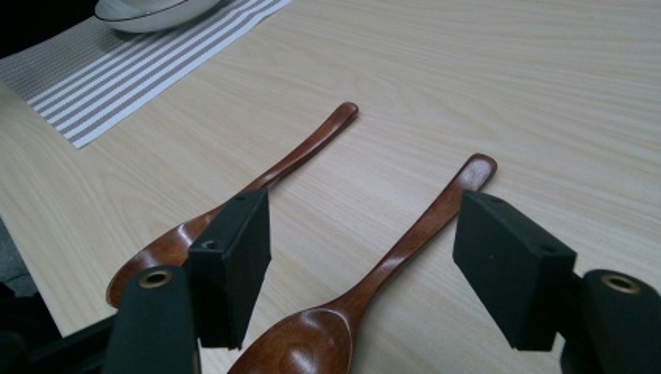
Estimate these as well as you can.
Can you tell how far the surface at (615, 299) is from the camera? Roughly is fine.
Answer:
approximately 59 mm
Can you tell how far the surface at (627, 33) is from the camera? Roughly is fine.
Answer:
approximately 235 mm
Can you tell how far the surface at (496, 240) is from the camera? Roughly is fine.
Answer:
approximately 81 mm
Can you tell how far the surface at (571, 77) is from the camera? Roughly is fine.
Answer:
approximately 221 mm
Can you tell how far the surface at (484, 98) is from the camera? Roughly is fine.
Answer:
approximately 225 mm
Can you tell how far the surface at (250, 52) is from the camera? Roughly is fine.
Answer:
approximately 332 mm
Depth estimate for the surface at (164, 158), please. Roughly is fine.
Answer:
approximately 256 mm
